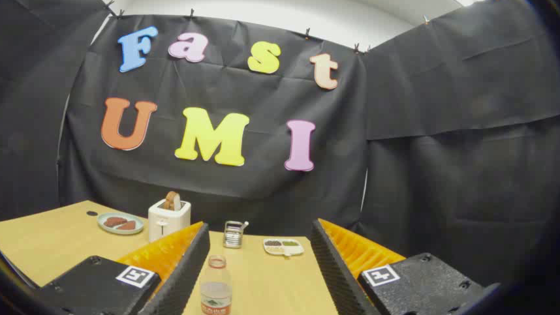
The camera is separated from the white toaster located at column 168, row 218 by 60 cm.
The distance from the camera to point column 311, row 116 is 113 cm.
The Euclidean distance from point column 350, row 43 to the white toaster located at column 168, row 218 measures 171 cm.
A string stretched from the small white dish located at column 283, row 247 to the small ribbed metallic cup-like container located at column 233, row 234 would measure 20 cm.
In camera coordinates, the plate located at column 121, row 222 has a depth of 66 cm.
Relative to the camera, the small white dish located at column 283, row 247 sits at a depth of 77 cm.
